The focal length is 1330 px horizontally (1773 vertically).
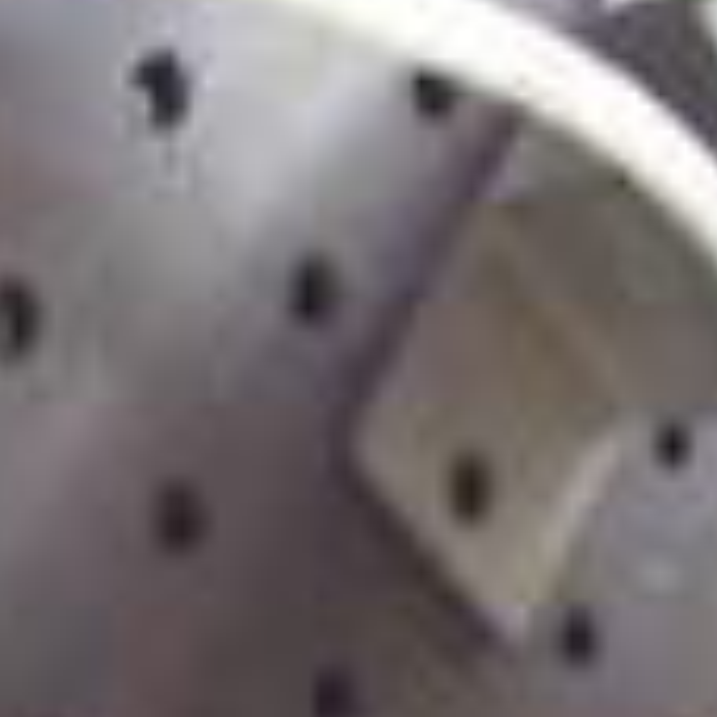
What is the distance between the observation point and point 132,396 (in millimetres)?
138

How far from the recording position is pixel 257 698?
0.144 metres

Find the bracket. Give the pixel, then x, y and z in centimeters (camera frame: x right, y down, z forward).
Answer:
(559, 232), at (2.2, -1.1, 14.7)

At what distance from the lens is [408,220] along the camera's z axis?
154 millimetres

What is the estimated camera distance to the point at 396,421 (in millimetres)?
148

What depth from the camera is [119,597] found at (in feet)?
0.450

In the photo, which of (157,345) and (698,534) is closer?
(157,345)

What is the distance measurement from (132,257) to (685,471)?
79 mm

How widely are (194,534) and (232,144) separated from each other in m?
0.032

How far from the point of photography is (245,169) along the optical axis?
14.4 centimetres

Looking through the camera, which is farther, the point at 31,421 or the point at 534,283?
the point at 534,283

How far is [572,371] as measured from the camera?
160mm

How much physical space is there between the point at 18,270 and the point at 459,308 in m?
0.050

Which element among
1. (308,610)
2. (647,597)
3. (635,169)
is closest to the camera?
(635,169)

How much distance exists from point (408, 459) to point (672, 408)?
0.032m

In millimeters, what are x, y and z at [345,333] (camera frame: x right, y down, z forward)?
(-1, -2, 150)

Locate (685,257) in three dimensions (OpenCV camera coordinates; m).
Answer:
(0.034, -0.008, 0.136)

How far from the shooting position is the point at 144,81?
14.9 cm
